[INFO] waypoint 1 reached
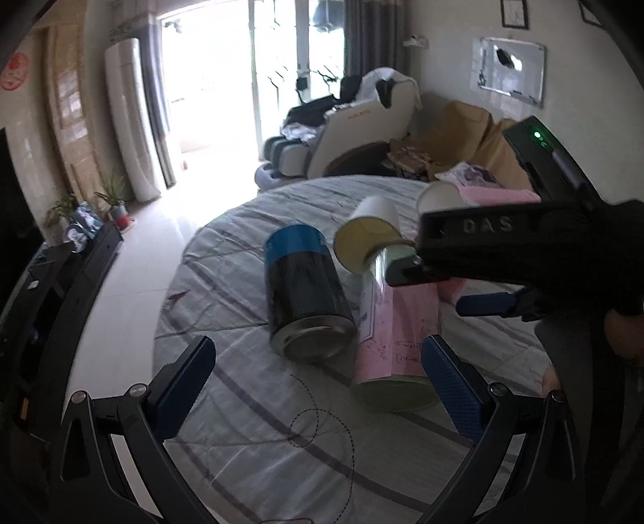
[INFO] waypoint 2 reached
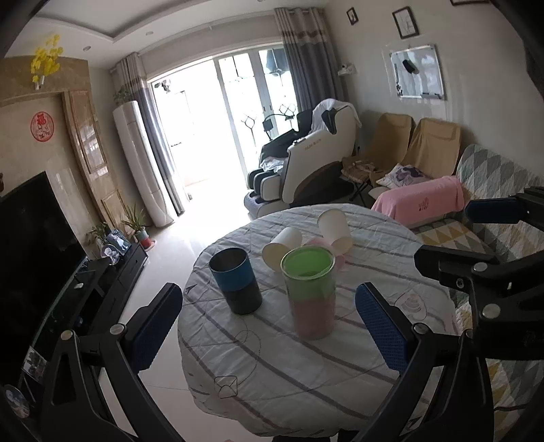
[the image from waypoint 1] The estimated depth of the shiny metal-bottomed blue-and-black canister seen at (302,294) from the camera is 172 millimetres.
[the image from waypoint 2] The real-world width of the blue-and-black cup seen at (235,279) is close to 61 millimetres.
